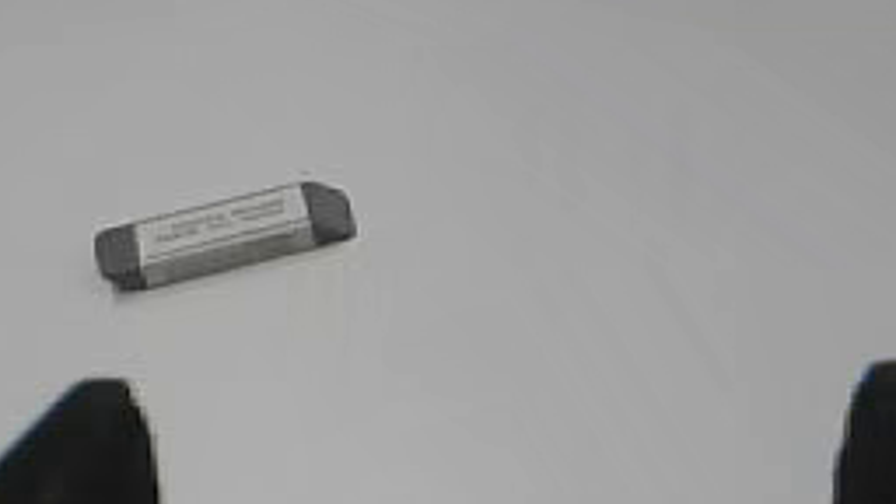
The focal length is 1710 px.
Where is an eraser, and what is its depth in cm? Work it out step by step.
Pixel: (306, 215)
Edge pixels: (98, 267), (349, 204)
Apparent span = √((349 − 98)² + (267 − 204)²) = 259 px
Physical span ≈ 6.5 cm
Depth = focal length × physical span / apparent span = 1710 × 6.5 / 259 = 42.9 cm
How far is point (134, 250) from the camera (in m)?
0.432
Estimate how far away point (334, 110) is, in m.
0.470
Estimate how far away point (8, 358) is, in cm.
42.8
